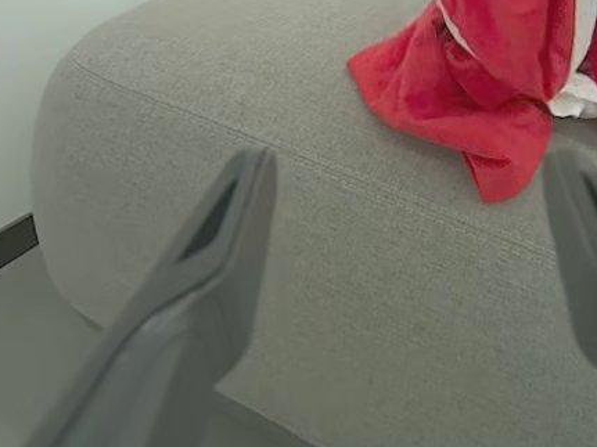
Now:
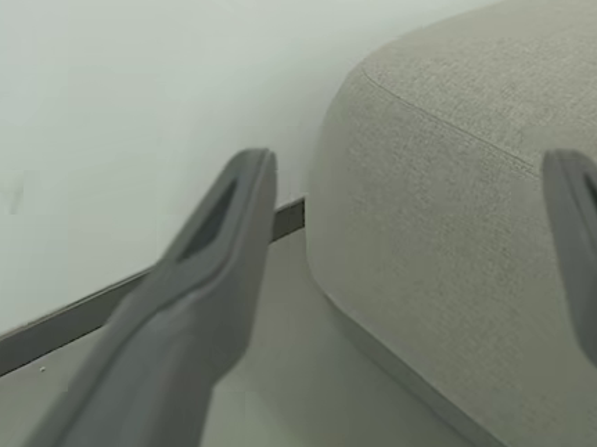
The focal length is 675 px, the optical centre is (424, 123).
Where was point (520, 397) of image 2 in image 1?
[277, 372]
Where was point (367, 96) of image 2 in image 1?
[76, 84]
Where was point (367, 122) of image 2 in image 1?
[79, 113]
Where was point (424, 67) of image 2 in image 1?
[137, 46]
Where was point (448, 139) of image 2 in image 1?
[166, 120]
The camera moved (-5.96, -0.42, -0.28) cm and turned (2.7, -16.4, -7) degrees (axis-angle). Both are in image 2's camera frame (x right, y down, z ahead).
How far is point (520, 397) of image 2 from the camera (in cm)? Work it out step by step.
Match in image 1: (277, 372)
Lens distortion: small
Without the rotation = (277, 372) rotated by (-2.7, 16.4, 7) degrees = (440, 394)
Parallax in x = 440 − 520 = -80 px
Pixels from centre = 440 − 424 = 16 px
Depth = (focal length × move right − pixels from centre × move ahead) / parallax = (675 × (-5.96) − 16 × (-0.28)) / (-80) = (-4023 − (-4.48)) / (-80) = -4018.52 / (-80) = 50.2 cm
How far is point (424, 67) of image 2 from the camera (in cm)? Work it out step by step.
Match in image 1: (137, 46)
Lens distortion: small
Without the rotation = (137, 46) rotated by (-2.7, 16.4, 7) degrees = (354, 62)
Parallax in x = 354 − 424 = -70 px
Pixels from centre = 354 − 424 = -70 px
Depth = (focal length × move right − pixels from centre × move ahead) / parallax = (675 × (-5.96) − (-70) × (-0.28)) / (-70) = (-4023 − 19.6) / (-70) = -4042.6 / (-70) = 57.8 cm
